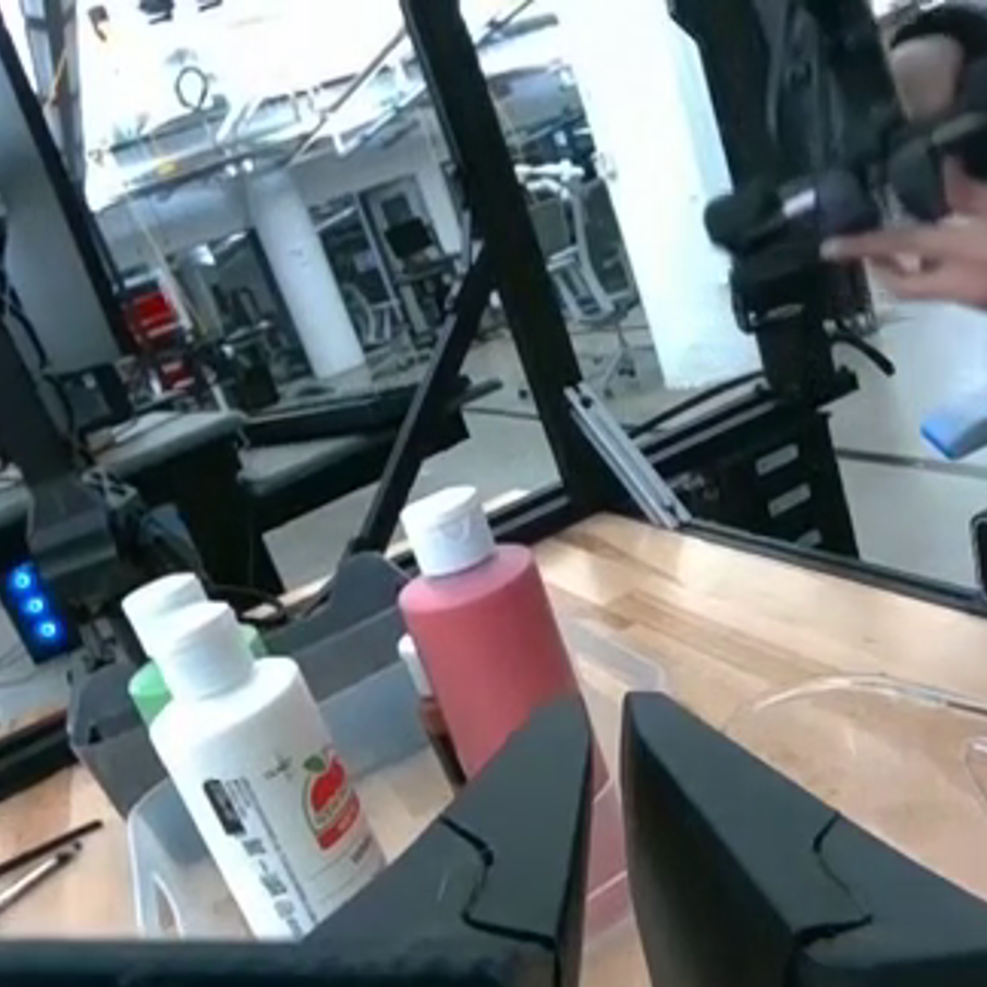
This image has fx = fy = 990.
**Question:** Imagine looking back at the camera from the far side of the scene. Would the white cap near x=449, y=531 be on your right or left compared to the white bottle near x=245, y=747?
**Answer:** left

**Question:** Does the white bottle near x=245, y=747 lie within pixel columns 0 to width / 2?
**Answer:** yes

